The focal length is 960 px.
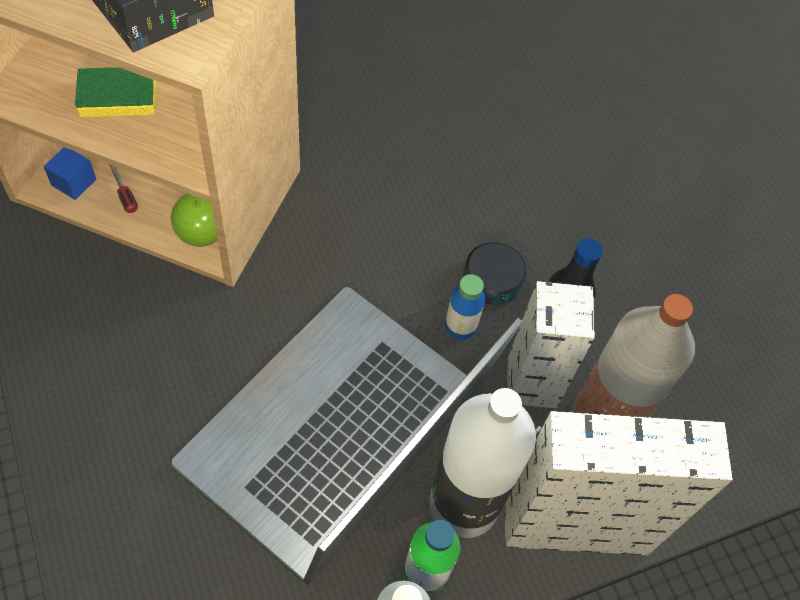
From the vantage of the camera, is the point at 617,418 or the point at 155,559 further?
the point at 155,559

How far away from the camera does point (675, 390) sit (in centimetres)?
128.7

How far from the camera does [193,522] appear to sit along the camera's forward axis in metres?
1.16

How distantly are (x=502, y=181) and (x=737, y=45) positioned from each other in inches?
20.13

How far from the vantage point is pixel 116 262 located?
132.4cm

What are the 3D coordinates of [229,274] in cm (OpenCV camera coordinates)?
(-22.8, -3.4, 129.0)

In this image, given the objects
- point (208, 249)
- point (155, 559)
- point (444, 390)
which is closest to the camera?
point (155, 559)

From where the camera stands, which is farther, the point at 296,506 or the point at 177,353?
the point at 177,353

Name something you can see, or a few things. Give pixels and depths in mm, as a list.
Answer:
- screwdriver (125, 194): 1344 mm
- box (614, 482): 950 mm

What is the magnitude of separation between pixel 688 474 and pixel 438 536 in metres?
0.26

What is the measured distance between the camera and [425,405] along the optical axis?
1.24m

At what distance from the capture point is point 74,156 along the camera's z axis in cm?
133.7

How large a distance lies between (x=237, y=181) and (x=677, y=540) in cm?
69.8

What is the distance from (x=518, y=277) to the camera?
4.317 ft

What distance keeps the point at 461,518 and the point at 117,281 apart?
22.42 inches

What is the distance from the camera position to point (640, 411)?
111.4 centimetres

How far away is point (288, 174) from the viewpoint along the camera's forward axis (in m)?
1.37

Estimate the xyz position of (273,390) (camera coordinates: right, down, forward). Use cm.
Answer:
(-16.2, 11.6, 123.4)
